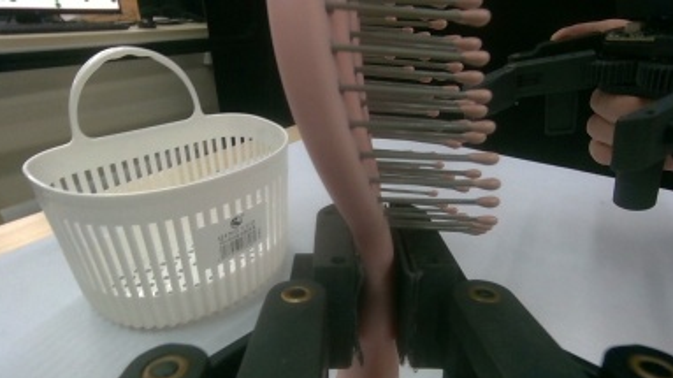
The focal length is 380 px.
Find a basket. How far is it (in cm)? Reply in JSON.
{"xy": [162, 197], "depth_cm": 19.3}
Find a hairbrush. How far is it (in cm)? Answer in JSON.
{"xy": [332, 57], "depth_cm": 6.5}
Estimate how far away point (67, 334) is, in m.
0.236
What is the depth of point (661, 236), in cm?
35.4
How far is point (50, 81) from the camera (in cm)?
118.9
